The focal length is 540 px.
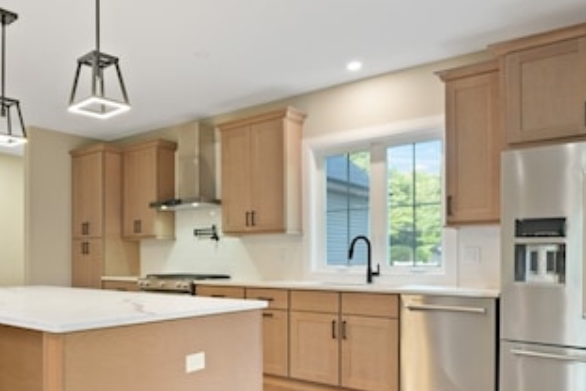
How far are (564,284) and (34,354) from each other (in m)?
2.99

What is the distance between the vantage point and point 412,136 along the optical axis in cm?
477

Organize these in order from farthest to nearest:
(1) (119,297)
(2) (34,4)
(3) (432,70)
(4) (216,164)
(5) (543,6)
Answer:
(4) (216,164) → (3) (432,70) → (5) (543,6) → (2) (34,4) → (1) (119,297)

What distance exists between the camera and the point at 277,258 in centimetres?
526

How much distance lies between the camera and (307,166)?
17.0 ft

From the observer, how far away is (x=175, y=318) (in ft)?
6.70

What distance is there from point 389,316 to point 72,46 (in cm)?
302

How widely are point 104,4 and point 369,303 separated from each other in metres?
2.73

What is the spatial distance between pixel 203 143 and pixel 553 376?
3.82 meters

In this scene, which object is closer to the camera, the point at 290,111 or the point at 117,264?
the point at 290,111

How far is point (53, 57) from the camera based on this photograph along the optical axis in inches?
159

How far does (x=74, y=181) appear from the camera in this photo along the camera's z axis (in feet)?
20.9

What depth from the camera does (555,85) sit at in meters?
3.73

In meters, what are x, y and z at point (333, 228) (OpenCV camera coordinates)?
(0.33, 0.32, 5.13)

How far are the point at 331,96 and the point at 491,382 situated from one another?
2713 mm

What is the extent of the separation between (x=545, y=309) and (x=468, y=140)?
4.35ft

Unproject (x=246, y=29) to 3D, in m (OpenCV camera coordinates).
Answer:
(-0.35, -1.11, 3.88)

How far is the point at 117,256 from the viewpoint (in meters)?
6.16

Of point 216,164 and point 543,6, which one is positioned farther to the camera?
point 216,164

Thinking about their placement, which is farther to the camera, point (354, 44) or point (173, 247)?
point (173, 247)

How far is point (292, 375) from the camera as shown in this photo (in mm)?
4375

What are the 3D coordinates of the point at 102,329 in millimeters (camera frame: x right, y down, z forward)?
(-679, 477, 1797)

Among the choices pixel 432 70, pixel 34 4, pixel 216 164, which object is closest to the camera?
pixel 34 4
